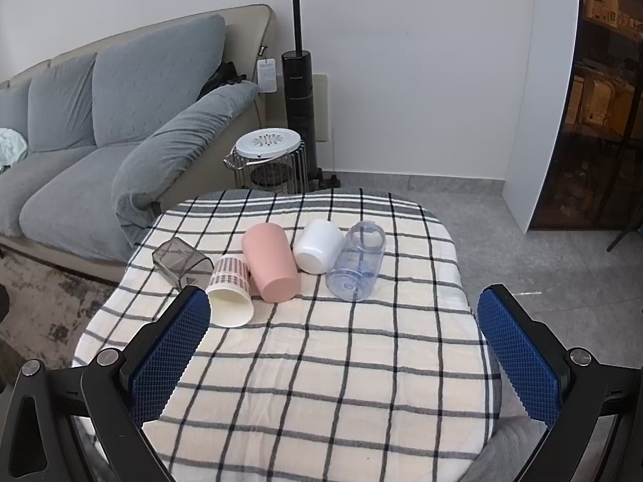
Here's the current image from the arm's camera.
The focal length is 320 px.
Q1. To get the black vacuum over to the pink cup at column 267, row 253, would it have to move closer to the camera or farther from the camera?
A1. closer

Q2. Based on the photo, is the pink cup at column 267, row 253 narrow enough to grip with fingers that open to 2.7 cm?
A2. No.

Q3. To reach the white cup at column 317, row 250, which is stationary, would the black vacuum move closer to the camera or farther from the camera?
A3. closer

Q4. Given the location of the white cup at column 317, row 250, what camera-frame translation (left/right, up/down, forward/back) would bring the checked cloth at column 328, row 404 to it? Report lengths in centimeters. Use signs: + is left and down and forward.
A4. 2.1, -15.5, 14.9

